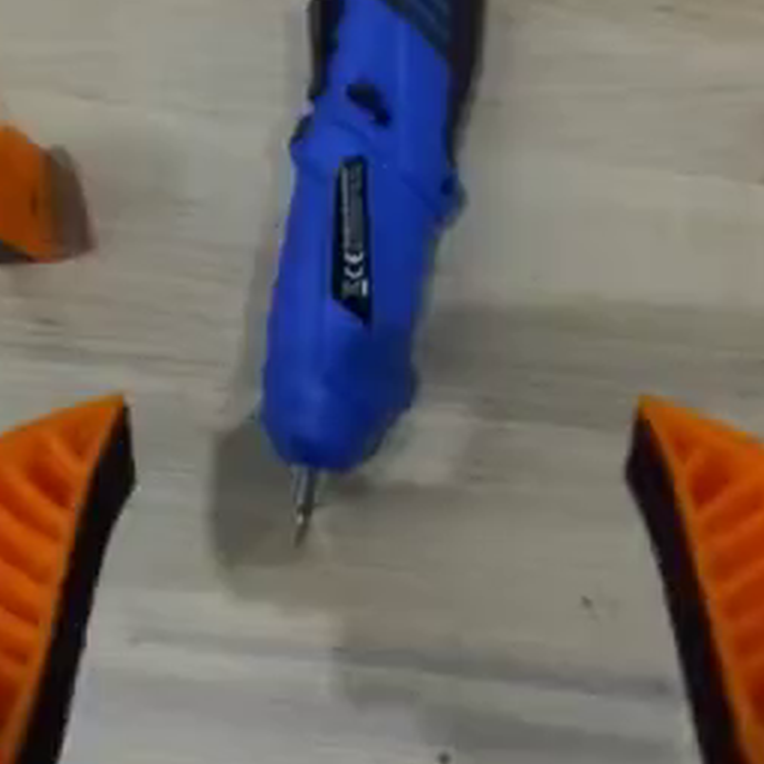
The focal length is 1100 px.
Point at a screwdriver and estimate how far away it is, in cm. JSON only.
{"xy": [402, 16], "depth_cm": 34.2}
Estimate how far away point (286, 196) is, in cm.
37.8
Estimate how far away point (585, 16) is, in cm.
38.1
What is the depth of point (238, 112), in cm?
37.9
